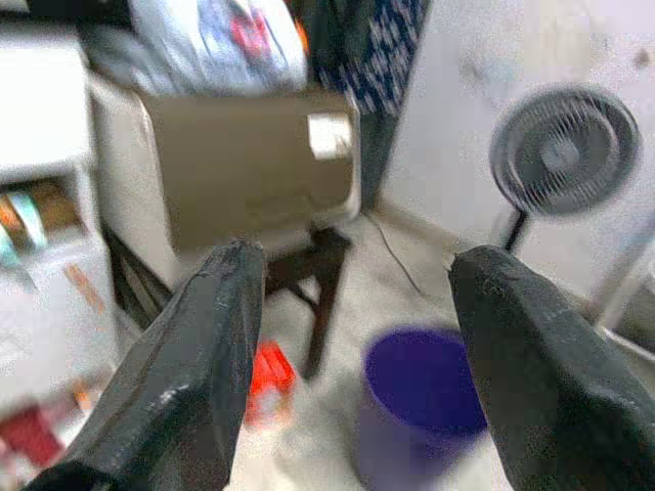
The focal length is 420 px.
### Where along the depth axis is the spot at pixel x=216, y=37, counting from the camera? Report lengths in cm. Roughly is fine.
About 61 cm.

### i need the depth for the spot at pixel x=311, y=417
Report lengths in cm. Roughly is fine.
About 98 cm.

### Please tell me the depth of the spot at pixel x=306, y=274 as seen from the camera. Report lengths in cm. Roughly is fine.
About 82 cm.

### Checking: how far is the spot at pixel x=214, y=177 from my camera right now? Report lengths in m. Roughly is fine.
About 0.55 m.

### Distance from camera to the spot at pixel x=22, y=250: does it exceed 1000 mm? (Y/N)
N.

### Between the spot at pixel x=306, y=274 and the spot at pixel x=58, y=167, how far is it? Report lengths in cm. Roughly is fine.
About 44 cm.

